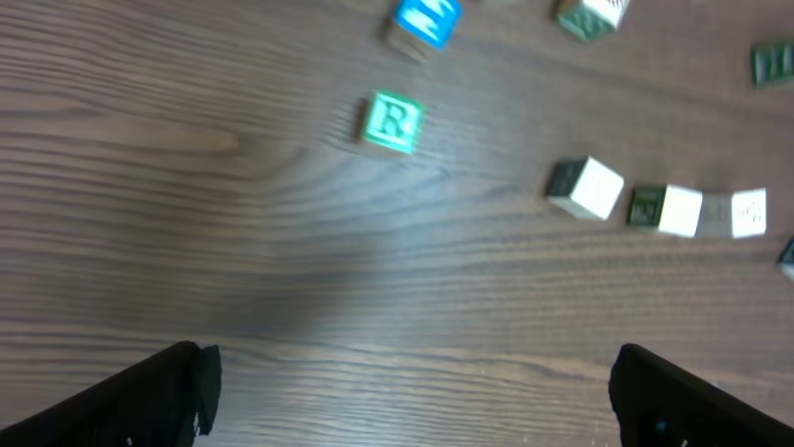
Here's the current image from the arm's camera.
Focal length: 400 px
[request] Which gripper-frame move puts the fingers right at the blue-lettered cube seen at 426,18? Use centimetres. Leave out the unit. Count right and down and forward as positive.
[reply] [1.6, -7.7, 18.3]
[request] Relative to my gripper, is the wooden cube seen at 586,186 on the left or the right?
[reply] right
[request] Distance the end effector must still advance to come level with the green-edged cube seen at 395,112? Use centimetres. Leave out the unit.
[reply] 16.0
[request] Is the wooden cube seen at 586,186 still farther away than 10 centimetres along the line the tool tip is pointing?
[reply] yes
